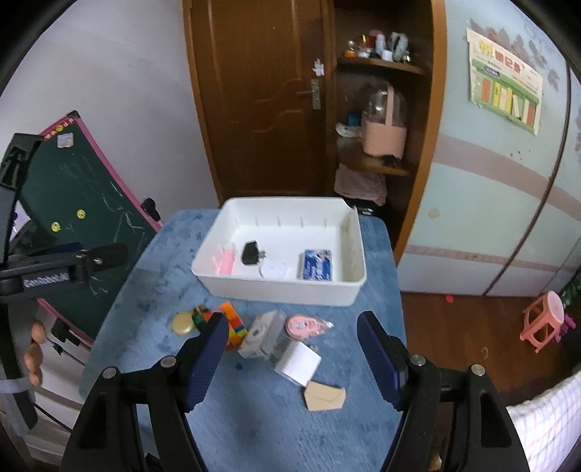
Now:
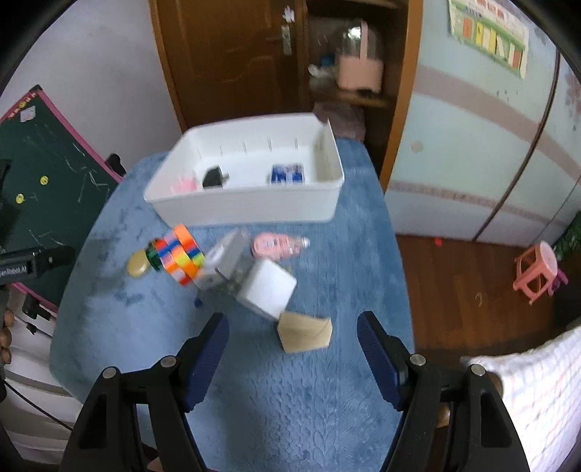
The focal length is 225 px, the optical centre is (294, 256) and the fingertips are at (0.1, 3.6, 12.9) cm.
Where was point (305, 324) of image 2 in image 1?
[325, 391]
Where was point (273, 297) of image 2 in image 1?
[303, 371]
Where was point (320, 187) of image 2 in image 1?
[345, 285]
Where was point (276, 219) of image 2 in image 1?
[306, 302]
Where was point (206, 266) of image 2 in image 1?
[250, 341]
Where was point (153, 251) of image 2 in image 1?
[200, 318]
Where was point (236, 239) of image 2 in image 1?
[275, 321]
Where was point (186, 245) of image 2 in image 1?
[233, 321]
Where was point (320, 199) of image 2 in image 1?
[344, 292]
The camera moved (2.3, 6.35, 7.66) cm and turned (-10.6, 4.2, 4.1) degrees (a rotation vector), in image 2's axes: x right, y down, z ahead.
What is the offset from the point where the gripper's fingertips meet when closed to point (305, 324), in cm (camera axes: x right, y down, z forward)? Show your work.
In image 1: (325, 391)
Lens distortion: too large to triangulate
Depth by eye: about 24.0 cm
Right of the camera: about 1.3 cm
Down from the camera: about 7.4 cm
Offset = (right, down, depth) - fingertips = (1.3, 7.4, 24.0) - (0.1, 3.6, 12.9) = (1.2, 3.8, 11.1) cm
Between the fingers? no
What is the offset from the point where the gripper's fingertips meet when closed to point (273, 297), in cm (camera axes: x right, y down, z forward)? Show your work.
In image 1: (303, 371)
Lens distortion: too large to triangulate
Depth by eye: about 25.0 cm
Right of the camera = (x - centre x) * depth / focal length = (273 - 294) * 25.0 / 225 = -2.3 cm
Down from the camera = (y - centre y) * depth / focal length = (297 - 256) * 25.0 / 225 = 4.6 cm
Offset = (right, down, depth) - fingertips = (-2.3, 4.6, 25.0) - (0.1, 3.6, 12.9) = (-2.4, 1.0, 12.1) cm
Between the fingers? no
